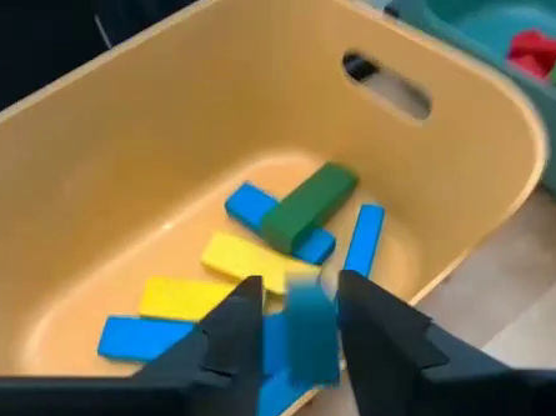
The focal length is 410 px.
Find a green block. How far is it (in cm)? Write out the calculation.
Position in the image: (306, 208)
Opposite edges: (267, 242), (348, 171)
Span in pixels = sqrt((348 - 267)**2 + (242 - 171)**2) = 108 px
Real span ~ 7.3 cm
Depth = focal length * real span / span in pixels = 410 * 7.3 / 108 = 27.7 cm
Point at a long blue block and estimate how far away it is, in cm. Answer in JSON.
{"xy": [248, 205], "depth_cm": 27.2}
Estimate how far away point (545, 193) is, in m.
0.266
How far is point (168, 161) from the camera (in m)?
0.261
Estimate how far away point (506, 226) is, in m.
0.256
